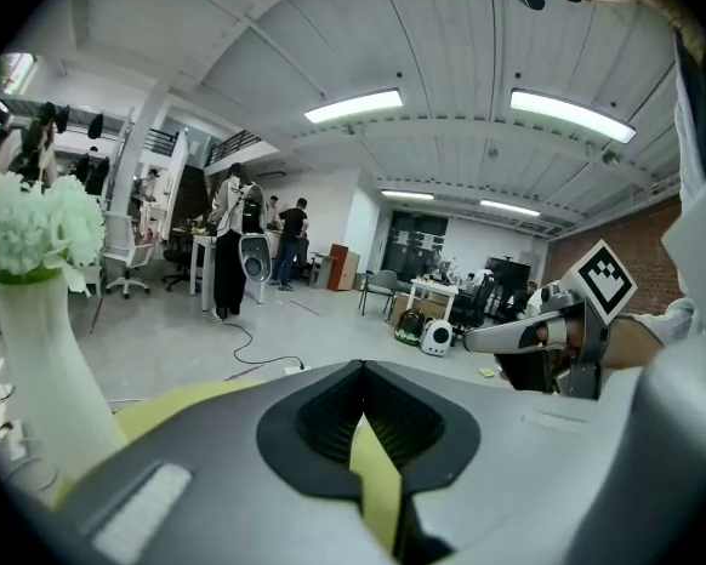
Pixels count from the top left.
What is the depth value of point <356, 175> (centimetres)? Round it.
358 cm

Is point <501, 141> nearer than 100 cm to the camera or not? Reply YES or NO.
NO

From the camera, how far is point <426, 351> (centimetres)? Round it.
189 cm

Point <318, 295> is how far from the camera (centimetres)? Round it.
329 cm

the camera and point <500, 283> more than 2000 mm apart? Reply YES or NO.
YES

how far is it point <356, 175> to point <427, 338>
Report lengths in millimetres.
3489 mm

